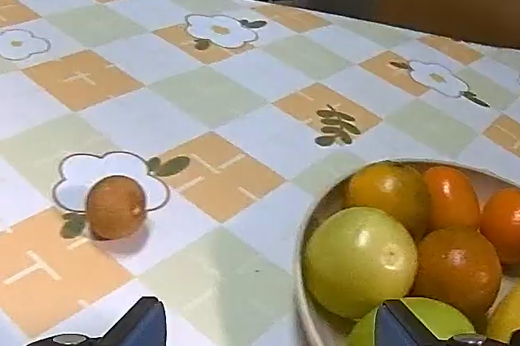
1. Depth reading at the small brown fruit at (116, 200)? Tell me briefly.
Its depth is about 252 mm.
2. Does the small brown fruit at (116, 200) stretch wider than 12 mm? Write 1 for yes and 0 for no.
1
3. Could you estimate how far the green apple at (360, 258) is from the camera? Tell me briefly.
Roughly 236 mm from the viewpoint.
